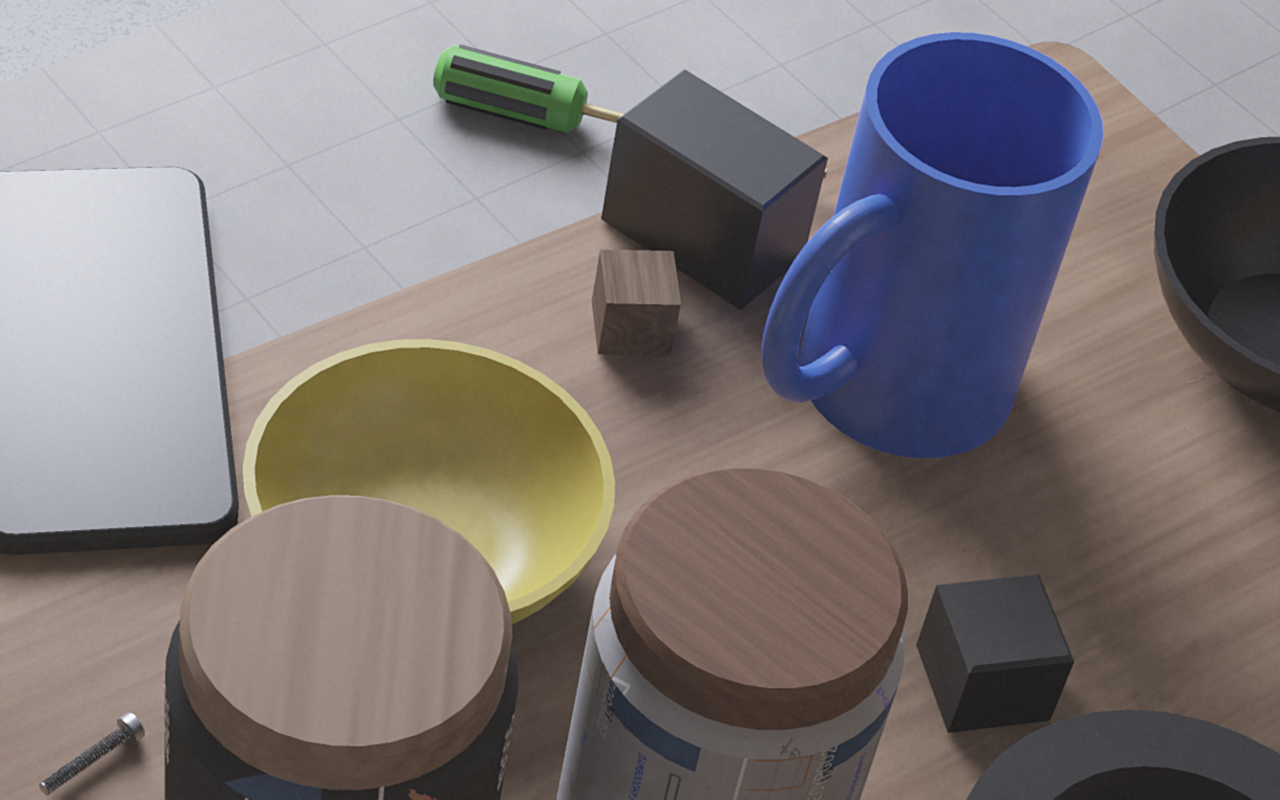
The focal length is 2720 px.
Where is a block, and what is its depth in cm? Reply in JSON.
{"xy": [635, 302], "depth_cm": 79.1}
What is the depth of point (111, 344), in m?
0.77
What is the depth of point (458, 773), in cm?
57.8
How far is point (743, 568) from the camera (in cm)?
61.3
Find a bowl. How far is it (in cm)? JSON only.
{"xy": [446, 454], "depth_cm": 76.4}
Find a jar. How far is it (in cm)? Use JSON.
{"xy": [340, 661], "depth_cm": 57.1}
